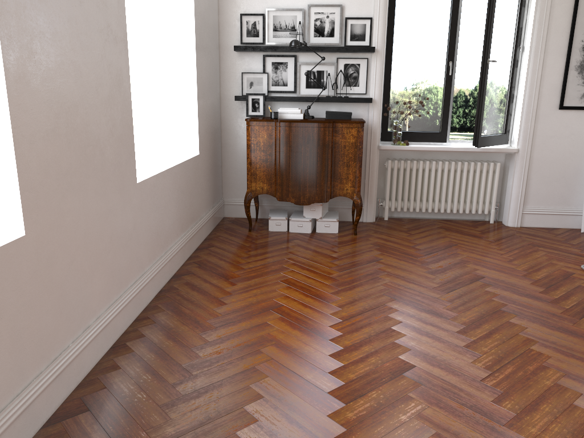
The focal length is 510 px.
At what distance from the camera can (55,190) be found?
2.36 metres

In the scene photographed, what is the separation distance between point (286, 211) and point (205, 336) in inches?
110

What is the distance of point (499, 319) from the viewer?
3458mm

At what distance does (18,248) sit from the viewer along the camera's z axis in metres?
2.10

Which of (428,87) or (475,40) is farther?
(475,40)

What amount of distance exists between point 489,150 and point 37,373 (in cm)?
502

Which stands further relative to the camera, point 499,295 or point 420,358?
point 499,295

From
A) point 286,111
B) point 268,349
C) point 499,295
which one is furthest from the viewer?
point 286,111

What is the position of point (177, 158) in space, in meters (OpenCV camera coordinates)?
(-1.05, -0.66, 4.63)

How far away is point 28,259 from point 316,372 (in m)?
1.54

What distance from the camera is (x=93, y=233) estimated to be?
2.77m

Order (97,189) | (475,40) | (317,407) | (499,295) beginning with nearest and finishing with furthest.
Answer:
(317,407), (97,189), (499,295), (475,40)

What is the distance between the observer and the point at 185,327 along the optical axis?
129 inches

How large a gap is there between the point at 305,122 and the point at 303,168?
47cm

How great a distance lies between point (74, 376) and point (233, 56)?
4.11 m

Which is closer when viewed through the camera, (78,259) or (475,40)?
(78,259)

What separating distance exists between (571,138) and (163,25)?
446 cm

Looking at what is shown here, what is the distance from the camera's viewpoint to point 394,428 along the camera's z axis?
2.31 meters

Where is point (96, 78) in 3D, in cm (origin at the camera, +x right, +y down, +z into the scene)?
(-106, -82, 274)

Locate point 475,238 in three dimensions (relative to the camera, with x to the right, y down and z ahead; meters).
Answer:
(1.95, 0.09, 5.38)

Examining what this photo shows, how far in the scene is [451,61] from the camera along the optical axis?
226 inches

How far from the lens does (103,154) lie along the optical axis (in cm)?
285

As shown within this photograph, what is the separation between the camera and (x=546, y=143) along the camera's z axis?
5.64 m
